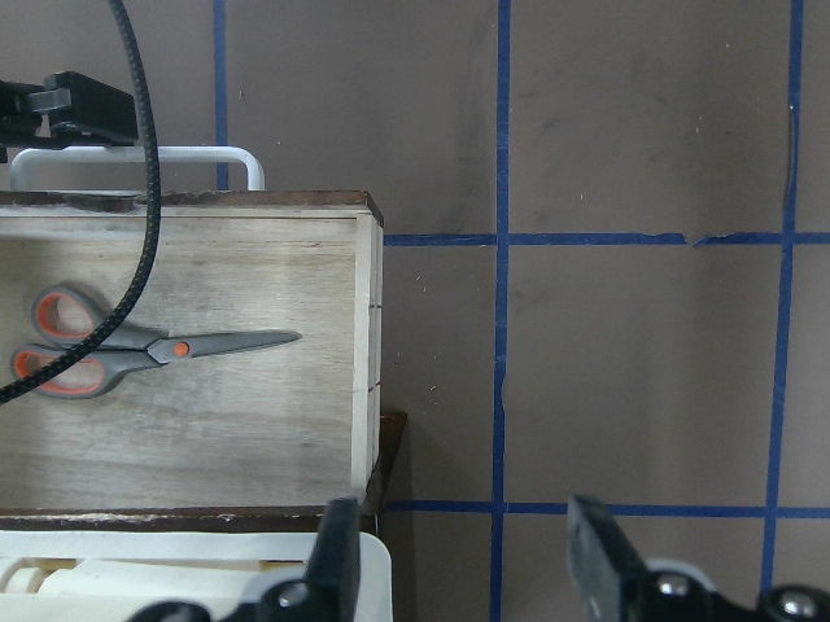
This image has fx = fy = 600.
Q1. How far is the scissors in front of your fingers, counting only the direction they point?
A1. 27 centimeters

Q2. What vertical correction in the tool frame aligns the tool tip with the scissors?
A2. 3 centimeters up

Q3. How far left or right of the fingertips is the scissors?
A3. 27 centimeters left

